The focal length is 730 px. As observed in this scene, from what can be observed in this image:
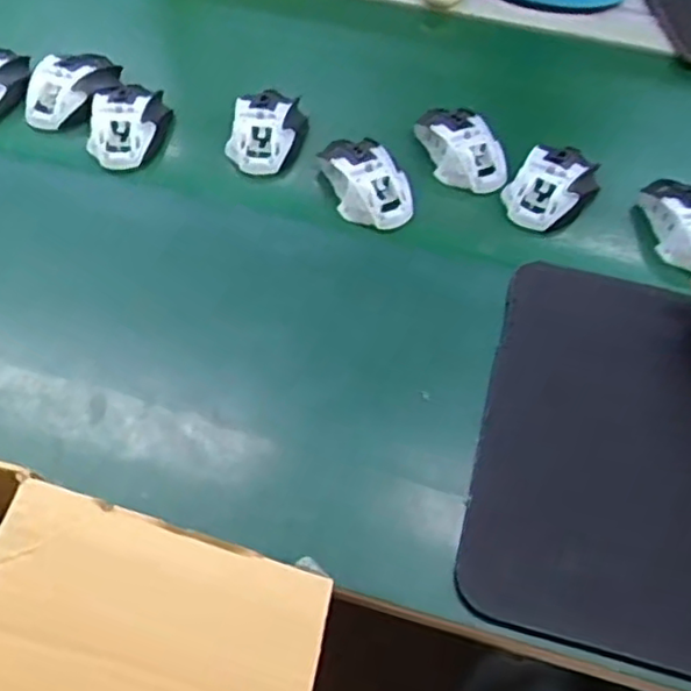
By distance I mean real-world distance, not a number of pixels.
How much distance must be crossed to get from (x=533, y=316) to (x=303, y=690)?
330 millimetres

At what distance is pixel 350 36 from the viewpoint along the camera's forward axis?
89.1 centimetres

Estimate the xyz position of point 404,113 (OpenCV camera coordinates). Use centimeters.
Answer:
(7.9, -31.2, 97.4)

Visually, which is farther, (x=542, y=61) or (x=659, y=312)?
(x=542, y=61)

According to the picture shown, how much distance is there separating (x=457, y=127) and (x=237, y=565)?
47.3cm

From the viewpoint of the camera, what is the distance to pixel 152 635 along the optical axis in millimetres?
361

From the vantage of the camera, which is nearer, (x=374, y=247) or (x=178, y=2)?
(x=374, y=247)

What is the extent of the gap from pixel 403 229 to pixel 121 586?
1.291 ft

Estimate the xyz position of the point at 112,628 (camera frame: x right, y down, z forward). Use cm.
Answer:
(-11.3, 13.7, 35.8)

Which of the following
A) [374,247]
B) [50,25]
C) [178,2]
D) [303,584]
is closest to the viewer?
[303,584]

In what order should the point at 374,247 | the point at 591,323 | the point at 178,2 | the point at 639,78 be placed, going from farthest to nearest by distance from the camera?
the point at 178,2, the point at 639,78, the point at 374,247, the point at 591,323

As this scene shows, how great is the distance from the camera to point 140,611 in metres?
0.37

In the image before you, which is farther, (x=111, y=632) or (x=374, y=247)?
(x=374, y=247)

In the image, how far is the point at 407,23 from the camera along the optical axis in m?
0.90

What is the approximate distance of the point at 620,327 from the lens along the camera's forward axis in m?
0.58

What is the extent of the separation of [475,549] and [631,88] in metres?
0.62

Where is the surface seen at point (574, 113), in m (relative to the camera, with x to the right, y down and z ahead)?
(0.281, -0.286, 0.891)

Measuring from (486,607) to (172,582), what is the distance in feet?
0.65

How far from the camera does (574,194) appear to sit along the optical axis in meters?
0.65

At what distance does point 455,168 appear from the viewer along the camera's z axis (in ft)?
2.24

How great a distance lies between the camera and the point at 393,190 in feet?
2.15

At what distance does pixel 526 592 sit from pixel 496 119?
2.146ft

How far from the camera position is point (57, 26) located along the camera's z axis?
109.2 centimetres
